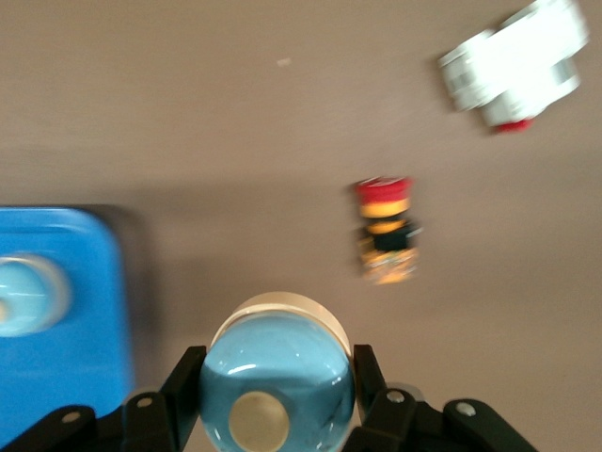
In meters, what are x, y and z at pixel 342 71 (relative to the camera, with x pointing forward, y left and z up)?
(0.275, -0.030, 0.119)

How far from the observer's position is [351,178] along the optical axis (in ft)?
0.95

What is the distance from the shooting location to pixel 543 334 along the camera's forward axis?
0.32 metres

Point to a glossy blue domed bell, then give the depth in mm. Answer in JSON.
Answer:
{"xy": [278, 381], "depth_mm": 118}

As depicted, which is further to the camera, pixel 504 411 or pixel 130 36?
pixel 504 411

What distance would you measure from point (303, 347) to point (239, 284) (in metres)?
0.19

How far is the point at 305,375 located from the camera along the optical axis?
12.0cm

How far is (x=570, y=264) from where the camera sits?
0.31 m

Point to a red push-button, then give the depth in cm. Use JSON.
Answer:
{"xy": [387, 231], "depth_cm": 27.1}

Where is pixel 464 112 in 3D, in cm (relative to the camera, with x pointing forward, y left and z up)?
(28.4, -12.6, 9.0)

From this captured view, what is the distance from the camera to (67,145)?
0.912ft

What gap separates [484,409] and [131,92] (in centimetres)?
29.2

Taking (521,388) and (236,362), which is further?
(521,388)

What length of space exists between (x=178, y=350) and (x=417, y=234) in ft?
0.74

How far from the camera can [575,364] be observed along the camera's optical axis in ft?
1.08

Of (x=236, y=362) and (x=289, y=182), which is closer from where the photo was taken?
(x=236, y=362)

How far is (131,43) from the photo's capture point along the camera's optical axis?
0.27 m

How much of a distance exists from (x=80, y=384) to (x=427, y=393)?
0.31 metres

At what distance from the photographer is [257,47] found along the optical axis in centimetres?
27.0
